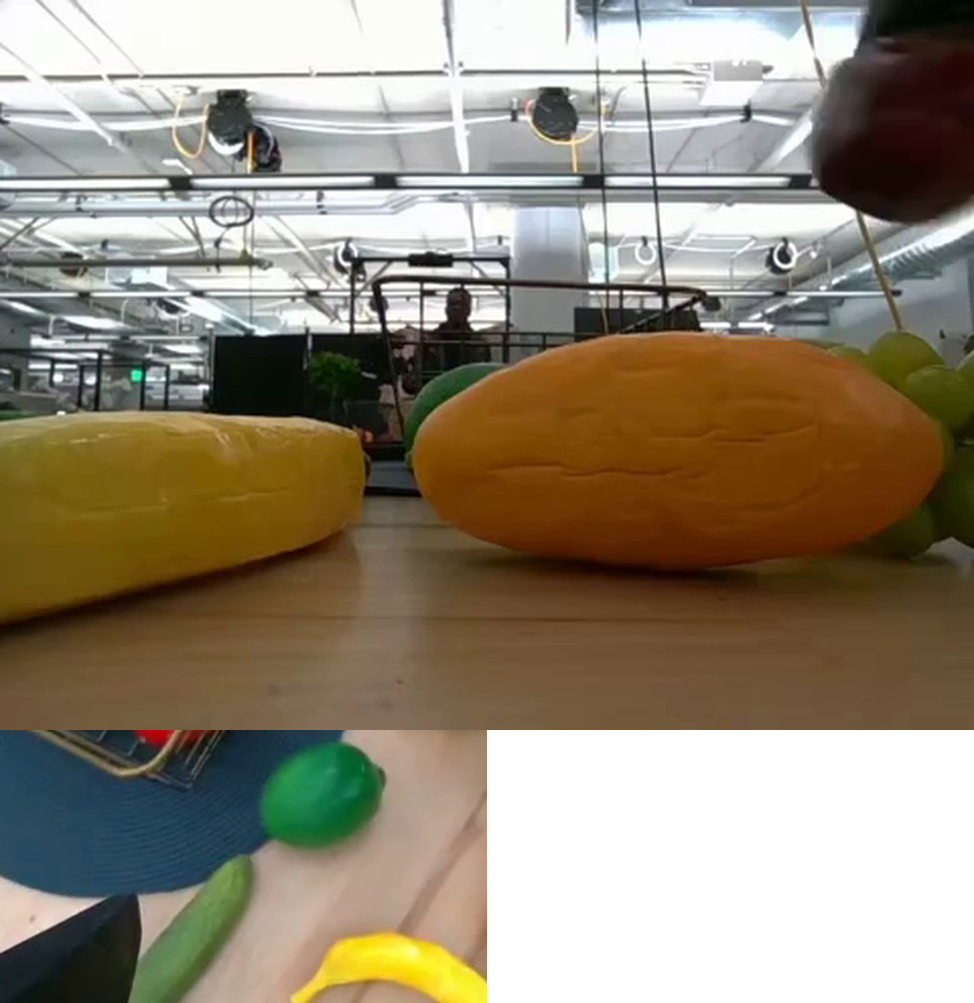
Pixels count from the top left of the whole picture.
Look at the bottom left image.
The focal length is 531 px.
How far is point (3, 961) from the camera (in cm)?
7.2
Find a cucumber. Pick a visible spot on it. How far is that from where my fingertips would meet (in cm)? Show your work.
Where the fingertips would meet: pixel (329, 914), depth ~ 11.0 cm
Cucumber: pixel (181, 951), depth ~ 34.7 cm
Forward = object depth - fingertip depth = 34.7 - 11.0 = 23.7 cm
Right of the fingertips ~ -7.5 cm
Down from the fingertips ~ 6.6 cm
Distance = sqrt(forward**2 + right**2 + down**2) = sqrt(23.7**2 + (-7.5)**2 + 6.6**2) = 25.7 cm
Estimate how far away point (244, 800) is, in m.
0.398
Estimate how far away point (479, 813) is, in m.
0.384
